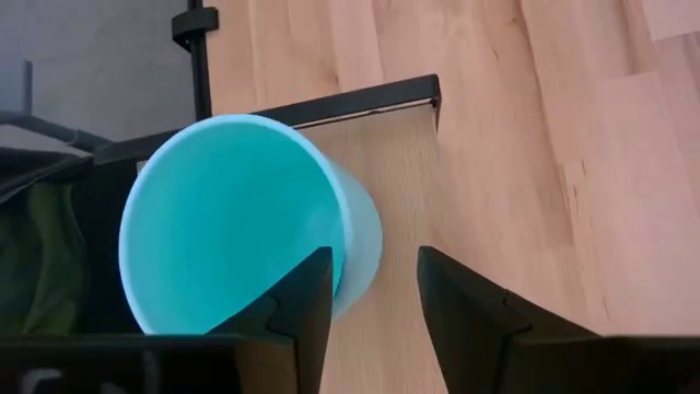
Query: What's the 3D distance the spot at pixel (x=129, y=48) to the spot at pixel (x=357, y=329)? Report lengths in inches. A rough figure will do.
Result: Roughly 70 inches.
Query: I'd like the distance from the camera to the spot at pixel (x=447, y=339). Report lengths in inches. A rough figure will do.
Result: Roughly 3 inches.
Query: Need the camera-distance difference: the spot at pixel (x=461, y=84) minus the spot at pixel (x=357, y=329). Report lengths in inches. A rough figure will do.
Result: Roughly 6 inches.
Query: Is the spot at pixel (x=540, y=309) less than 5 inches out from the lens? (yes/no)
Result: Yes.
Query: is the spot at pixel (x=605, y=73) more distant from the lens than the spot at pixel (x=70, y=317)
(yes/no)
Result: No.
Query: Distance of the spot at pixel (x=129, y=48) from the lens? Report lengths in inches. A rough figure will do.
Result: Roughly 60 inches.
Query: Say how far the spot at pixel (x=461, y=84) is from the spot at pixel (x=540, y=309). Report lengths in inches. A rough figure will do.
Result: Roughly 12 inches.
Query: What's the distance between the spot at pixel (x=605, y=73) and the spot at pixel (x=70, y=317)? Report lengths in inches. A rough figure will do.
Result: Roughly 30 inches.
